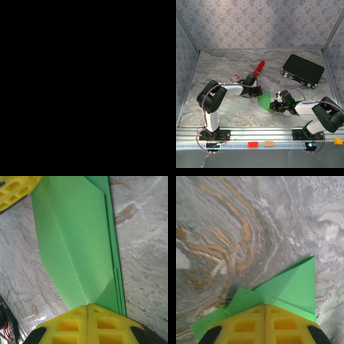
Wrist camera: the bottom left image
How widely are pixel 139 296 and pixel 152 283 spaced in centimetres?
1.0

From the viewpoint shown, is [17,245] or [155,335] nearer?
[155,335]

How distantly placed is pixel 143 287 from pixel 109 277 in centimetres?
1.8

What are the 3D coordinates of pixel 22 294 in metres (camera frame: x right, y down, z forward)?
(-0.106, 0.059, 0.235)

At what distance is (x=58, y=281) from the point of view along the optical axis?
122 millimetres

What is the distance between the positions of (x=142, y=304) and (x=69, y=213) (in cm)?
6.7

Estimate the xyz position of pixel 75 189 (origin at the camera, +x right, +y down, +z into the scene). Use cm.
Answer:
(-0.5, -4.1, 7.9)

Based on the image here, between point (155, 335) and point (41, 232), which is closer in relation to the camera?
point (155, 335)

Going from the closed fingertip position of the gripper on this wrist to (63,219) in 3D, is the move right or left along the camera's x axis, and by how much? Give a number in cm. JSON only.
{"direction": "left", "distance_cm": 1.7}

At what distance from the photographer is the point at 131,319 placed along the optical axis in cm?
6.9

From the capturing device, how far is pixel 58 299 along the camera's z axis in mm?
134

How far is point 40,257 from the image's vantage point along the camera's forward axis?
0.146 meters

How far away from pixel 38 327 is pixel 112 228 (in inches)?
2.36

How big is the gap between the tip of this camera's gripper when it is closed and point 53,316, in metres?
0.074

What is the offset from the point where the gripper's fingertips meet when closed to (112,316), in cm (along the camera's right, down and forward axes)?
(1.2, -0.5, -2.0)

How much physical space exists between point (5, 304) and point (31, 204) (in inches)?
14.46

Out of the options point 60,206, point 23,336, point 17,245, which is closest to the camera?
point 60,206

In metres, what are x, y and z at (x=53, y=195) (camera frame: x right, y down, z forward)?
(-0.021, -0.046, 0.098)

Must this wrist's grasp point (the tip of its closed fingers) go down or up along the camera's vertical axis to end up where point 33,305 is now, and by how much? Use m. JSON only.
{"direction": "down", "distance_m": 0.031}

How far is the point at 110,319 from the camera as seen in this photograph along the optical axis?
0.233 ft

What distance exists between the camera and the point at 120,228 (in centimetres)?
6.7

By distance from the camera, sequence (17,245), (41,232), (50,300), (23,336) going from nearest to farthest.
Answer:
(41,232)
(50,300)
(17,245)
(23,336)

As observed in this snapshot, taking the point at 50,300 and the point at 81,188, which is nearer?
the point at 81,188

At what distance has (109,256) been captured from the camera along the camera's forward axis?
2.74 inches

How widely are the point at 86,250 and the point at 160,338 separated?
0.058 metres

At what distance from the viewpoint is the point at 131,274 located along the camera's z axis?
67 mm

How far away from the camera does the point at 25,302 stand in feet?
0.748
